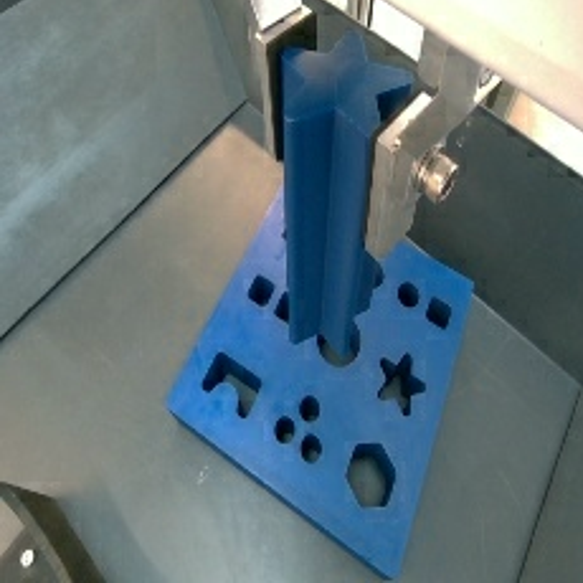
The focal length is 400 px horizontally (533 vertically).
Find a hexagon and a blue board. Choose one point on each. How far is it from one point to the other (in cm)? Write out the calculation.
Hexagon: at (371, 472), depth ≈ 38.5 cm
Blue board: at (310, 429), depth ≈ 35.5 cm
Offset across the image ≈ 7.2 cm
Depth offset = 38.5 − 35.5 = 3.0 cm
Distance = √(offset across the image² + depth offset²) = √(7.2² + 3.0²) = 7.8 cm
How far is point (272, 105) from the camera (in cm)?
13.7
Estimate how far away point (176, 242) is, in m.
0.489
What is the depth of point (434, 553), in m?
0.363
